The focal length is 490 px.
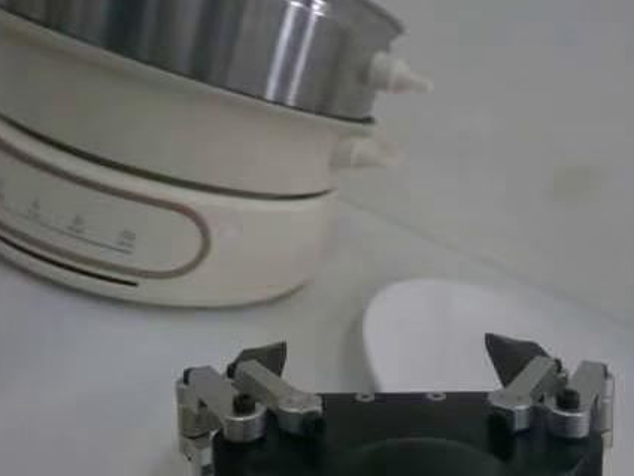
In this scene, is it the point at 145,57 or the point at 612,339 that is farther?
the point at 612,339

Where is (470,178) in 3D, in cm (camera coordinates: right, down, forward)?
(21.0, -8.1, 65.1)

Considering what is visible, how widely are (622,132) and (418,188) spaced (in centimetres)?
26.7

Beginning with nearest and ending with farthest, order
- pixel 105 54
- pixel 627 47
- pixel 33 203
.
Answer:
pixel 105 54, pixel 33 203, pixel 627 47

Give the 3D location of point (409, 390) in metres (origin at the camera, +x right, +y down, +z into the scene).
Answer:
(0.060, 0.098, 0.312)

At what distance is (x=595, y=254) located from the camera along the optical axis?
610 mm

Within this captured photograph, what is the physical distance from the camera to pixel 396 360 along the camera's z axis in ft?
1.09

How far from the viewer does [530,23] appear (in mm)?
586

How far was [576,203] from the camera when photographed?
606 millimetres

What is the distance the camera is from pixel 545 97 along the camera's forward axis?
0.59 meters

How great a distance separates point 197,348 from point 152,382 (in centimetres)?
4.3

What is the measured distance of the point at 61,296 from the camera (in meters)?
0.32

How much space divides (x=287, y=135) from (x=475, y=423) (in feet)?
0.69

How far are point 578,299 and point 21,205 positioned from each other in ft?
2.05

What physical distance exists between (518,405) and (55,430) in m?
0.20

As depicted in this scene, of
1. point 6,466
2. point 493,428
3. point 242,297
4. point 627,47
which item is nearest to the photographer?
point 493,428

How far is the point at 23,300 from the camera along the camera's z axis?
0.30 meters

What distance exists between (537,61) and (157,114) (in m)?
0.51

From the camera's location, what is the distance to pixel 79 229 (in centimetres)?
30.1

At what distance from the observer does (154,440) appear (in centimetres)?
23.9

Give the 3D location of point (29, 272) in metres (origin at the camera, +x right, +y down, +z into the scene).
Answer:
(-0.182, 0.022, 0.331)

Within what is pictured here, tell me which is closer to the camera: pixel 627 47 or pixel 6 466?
pixel 6 466

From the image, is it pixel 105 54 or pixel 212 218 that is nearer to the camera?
pixel 105 54
